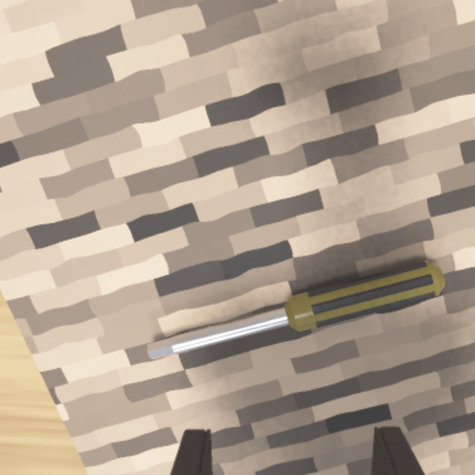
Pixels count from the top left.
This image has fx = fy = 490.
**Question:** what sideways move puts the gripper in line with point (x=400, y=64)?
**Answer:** right by 4.1 cm

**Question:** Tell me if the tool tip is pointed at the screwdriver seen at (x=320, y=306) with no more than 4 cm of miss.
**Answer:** yes

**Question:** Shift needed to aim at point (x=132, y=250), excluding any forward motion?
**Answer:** left by 5.7 cm, then up by 4.0 cm

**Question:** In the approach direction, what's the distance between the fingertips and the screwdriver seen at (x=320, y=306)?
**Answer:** about 5.3 cm

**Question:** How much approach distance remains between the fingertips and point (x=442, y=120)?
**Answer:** about 6.9 cm

